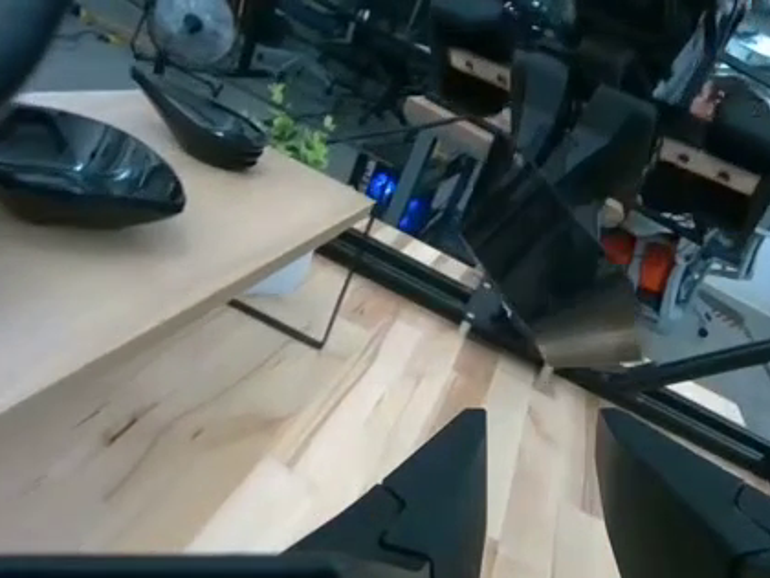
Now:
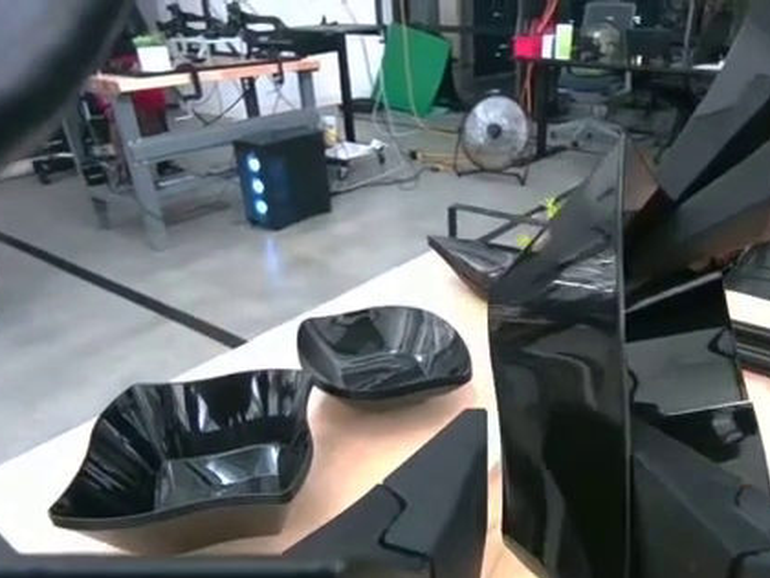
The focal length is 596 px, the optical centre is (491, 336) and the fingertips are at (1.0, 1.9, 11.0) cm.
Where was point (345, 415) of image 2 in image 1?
out of view
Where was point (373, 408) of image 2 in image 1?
[41, 215]
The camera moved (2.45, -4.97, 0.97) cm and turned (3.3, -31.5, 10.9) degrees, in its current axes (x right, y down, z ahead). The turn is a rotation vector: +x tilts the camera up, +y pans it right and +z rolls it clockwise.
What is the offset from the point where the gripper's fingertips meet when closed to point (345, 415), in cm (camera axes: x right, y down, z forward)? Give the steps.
Match in image 1: out of view, so can't triangulate
Depth ≈ 31.3 cm
Right of the camera = (x - centre x) * depth / focal length = (345 - 491) * 31.3 / 596 = -7.7 cm
Down from the camera = (y - centre y) * depth / focal length = (415 - 336) * 31.3 / 596 = 4.1 cm
From the fingertips = (right, down, depth) - fingertips = (-7.7, 4.1, 31.3) - (1.0, 1.9, 11.0) = (-8.7, 2.2, 20.3) cm
If I closed now, would that point be between the fingertips? no
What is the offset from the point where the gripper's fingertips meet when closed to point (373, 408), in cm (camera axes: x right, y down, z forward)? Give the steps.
Match in image 1: (41, 215)
Lens distortion: small
Without the rotation = (41, 215) rotated by (-3.3, 31.5, -10.9) degrees = (425, 313)
Shift in y = 313 - 408 = -95 px
Pixels from centre = 313 - 336 = -23 px
Depth = (focal length * move down - pixels from centre * move ahead) / shift = (596 * (-4.97) - (-23) * 0.97) / (-95) = (-2962.12 - (-22.31)) / (-95) = -2939.81 / (-95) = 30.9 cm
Right of the camera = (x - centre x) * depth / focal length = (373 - 491) * 30.9 / 596 = -6.1 cm
Down from the camera = (y - centre y) * depth / focal length = (408 - 336) * 30.9 / 596 = 3.7 cm
From the fingertips = (right, down, depth) - fingertips = (-6.1, 3.7, 30.9) - (1.0, 1.9, 11.0) = (-7.1, 1.8, 19.9) cm
If I closed now, would that point be between the fingertips? no
